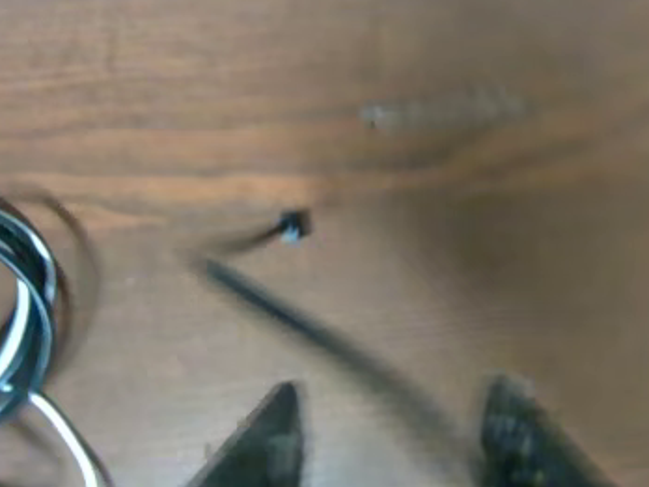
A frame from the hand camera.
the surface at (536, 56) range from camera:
303 mm
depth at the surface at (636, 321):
269 mm
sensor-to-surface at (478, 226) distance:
285 mm
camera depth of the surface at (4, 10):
334 mm
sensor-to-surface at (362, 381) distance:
274 mm
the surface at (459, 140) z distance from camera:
296 mm
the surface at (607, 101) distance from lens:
294 mm
